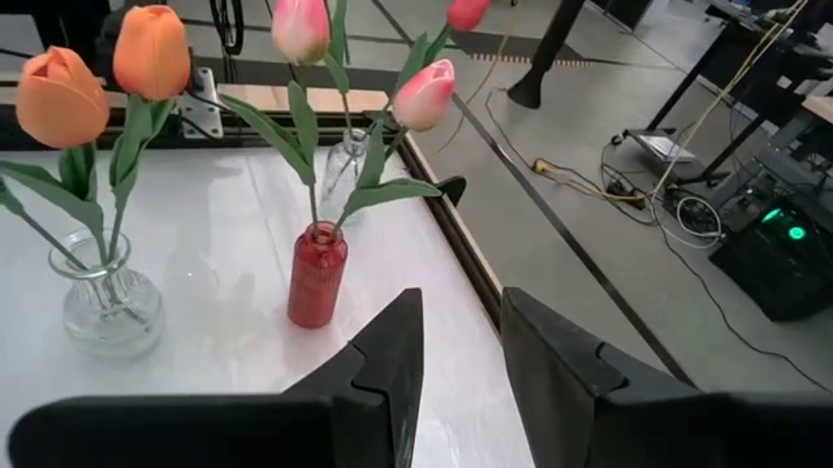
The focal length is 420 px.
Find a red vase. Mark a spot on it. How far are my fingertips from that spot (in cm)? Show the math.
Where the fingertips would meet: at (464, 308), depth ≈ 10.9 cm
Red vase: at (316, 274), depth ≈ 40.7 cm
Forward = object depth − fingertip depth = 40.7 − 10.9 = 29.8 cm
Right of the fingertips ≈ -11.3 cm
Down from the fingertips ≈ 1.9 cm
Total distance = √(forward² + right² + down²) = √(29.8² + (-11.3)² + 1.9²) = 31.9 cm
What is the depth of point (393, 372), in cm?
6.3
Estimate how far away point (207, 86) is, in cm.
67.4
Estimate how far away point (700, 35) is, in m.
5.03
